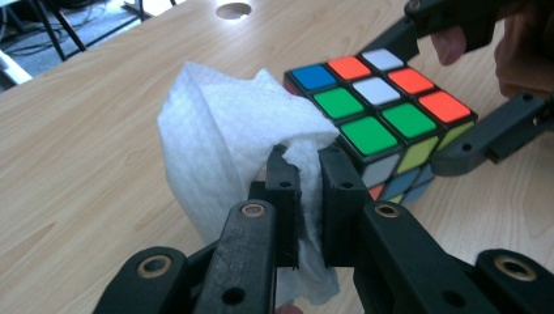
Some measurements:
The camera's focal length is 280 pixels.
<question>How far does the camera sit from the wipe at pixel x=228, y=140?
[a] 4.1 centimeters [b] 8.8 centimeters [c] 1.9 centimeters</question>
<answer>[b] 8.8 centimeters</answer>
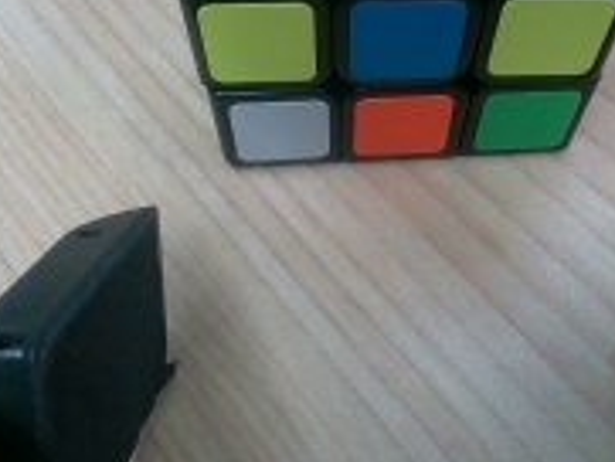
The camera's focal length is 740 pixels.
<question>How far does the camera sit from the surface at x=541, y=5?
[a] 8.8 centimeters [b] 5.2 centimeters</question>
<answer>[a] 8.8 centimeters</answer>
